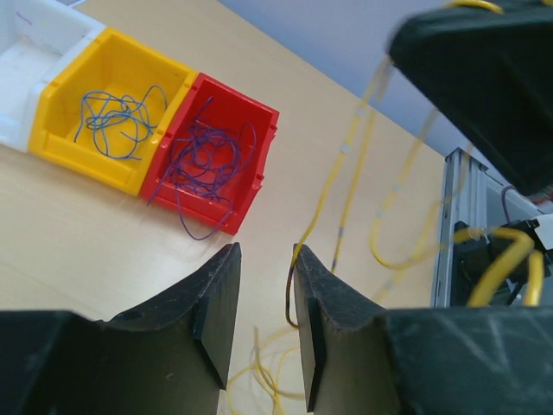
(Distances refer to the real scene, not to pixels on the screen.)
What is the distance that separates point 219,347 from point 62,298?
0.303 m

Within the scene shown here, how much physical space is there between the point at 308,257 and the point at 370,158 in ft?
1.785

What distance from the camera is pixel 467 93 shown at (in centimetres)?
11.5

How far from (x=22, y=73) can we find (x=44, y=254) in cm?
24.4

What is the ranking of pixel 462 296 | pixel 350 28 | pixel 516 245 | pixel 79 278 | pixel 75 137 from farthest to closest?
1. pixel 350 28
2. pixel 462 296
3. pixel 516 245
4. pixel 75 137
5. pixel 79 278

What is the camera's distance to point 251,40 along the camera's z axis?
0.650m

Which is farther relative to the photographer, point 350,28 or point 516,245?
point 350,28

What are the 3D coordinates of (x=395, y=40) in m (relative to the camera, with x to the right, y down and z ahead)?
(0.036, -0.054, 0.105)

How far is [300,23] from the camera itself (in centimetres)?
66.7

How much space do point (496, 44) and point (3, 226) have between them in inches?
16.65

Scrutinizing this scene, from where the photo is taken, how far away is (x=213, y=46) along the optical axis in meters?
0.596

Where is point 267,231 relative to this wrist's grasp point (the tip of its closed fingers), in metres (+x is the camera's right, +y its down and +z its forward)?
(-0.010, 0.010, 0.315)

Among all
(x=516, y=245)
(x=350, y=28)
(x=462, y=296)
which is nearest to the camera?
(x=516, y=245)

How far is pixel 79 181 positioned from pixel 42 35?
7.95 inches

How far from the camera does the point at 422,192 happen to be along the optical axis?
2.123ft

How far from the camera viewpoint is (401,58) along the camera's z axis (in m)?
0.105

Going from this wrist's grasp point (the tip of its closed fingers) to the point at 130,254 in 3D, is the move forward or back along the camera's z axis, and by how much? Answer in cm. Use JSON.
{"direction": "forward", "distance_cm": 22.7}

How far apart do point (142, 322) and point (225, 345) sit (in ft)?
0.182

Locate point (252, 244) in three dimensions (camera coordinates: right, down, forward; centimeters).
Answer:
(-3.4, 4.2, 44.5)

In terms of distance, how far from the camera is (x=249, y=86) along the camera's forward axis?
1.919 feet

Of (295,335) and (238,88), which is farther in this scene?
(238,88)

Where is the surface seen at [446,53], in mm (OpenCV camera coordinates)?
(53, -50, 105)

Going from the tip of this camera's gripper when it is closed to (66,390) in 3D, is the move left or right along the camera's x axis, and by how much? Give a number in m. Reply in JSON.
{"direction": "left", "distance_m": 0.017}

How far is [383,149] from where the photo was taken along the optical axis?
66.0 centimetres

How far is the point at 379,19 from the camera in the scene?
0.616m

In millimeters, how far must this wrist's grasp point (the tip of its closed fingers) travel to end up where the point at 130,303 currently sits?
265

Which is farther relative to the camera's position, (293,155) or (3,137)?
(293,155)
